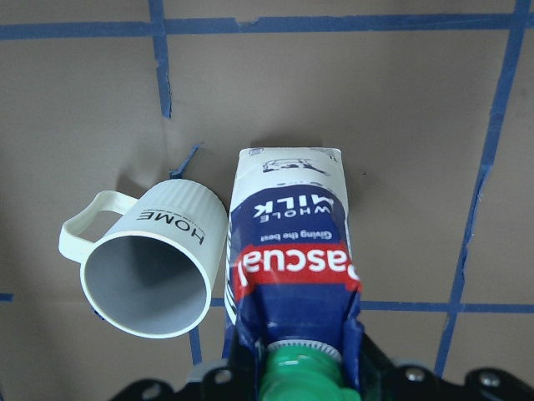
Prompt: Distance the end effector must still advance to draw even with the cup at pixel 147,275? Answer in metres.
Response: 0.145 metres.

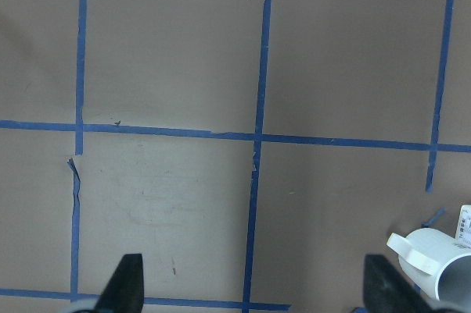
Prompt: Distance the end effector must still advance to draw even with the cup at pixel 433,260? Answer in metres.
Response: 0.251 metres.

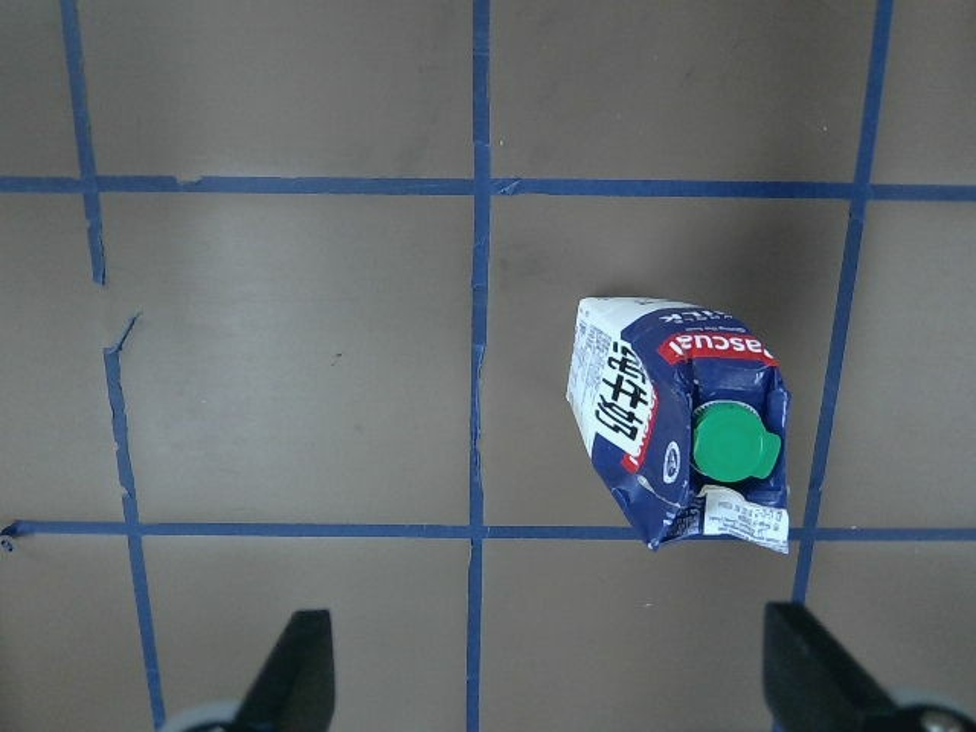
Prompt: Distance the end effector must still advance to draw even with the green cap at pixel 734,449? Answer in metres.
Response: 0.127 metres.

